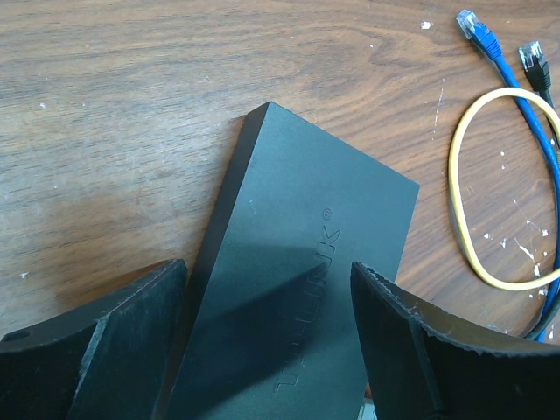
The distance from the camera to point x=80, y=351 comes out to 7 centimetres.
The depth of point x=267, y=62 is 17 centimetres.
Of the two, point x=339, y=42 and point x=266, y=237, the one nearest the camera is point x=266, y=237.
Between point x=64, y=117 and point x=388, y=129, the one that comes first in depth is point x=64, y=117.
The direct distance between point x=80, y=351 and point x=546, y=142 works out to 36 centimetres.
